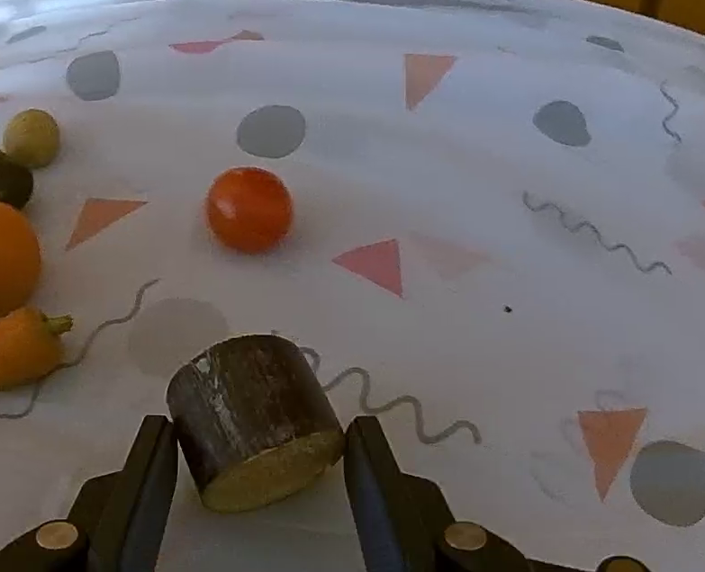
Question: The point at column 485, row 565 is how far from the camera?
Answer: 75mm

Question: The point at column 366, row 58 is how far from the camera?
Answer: 244mm

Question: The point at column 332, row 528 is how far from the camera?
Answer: 125mm

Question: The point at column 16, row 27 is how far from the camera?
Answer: 324mm

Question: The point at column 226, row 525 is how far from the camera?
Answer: 122mm

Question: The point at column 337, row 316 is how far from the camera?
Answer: 171mm

